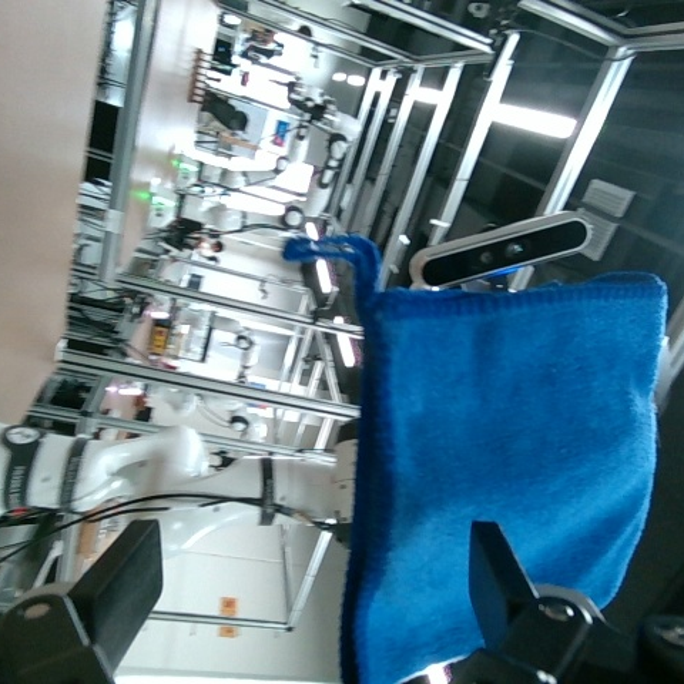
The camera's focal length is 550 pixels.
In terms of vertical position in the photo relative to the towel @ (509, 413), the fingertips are further down.
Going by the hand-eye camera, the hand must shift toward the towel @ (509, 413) up.
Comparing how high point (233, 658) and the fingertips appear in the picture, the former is lower.
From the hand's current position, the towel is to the right.
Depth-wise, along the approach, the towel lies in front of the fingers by 7mm.
